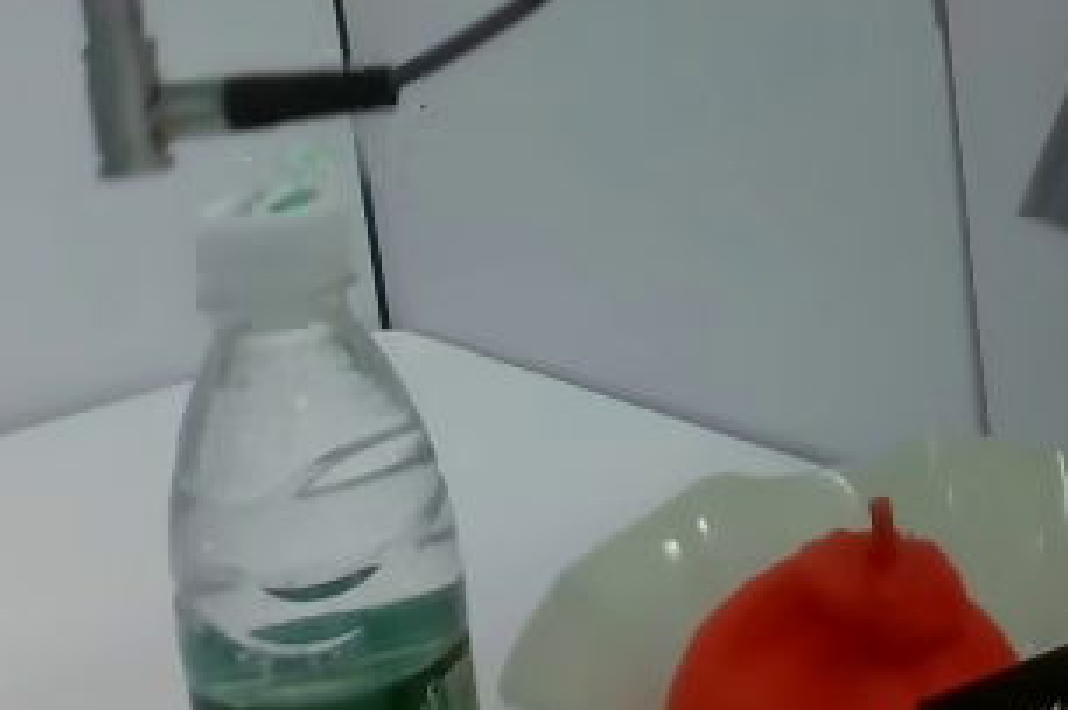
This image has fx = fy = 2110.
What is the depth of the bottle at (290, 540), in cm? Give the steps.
Physical size ≈ 5.7 cm
Endpoints: (176, 555), (454, 519)
Size in pixels = √((454 − 176)² + (555 − 519)²) = 280 px
Distance = focal length × physical size ÷ size in pixels = 2110 × 5.7 ÷ 280 = 43.0 cm
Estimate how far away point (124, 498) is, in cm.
81.0
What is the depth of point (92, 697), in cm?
64.0
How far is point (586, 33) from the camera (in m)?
0.83
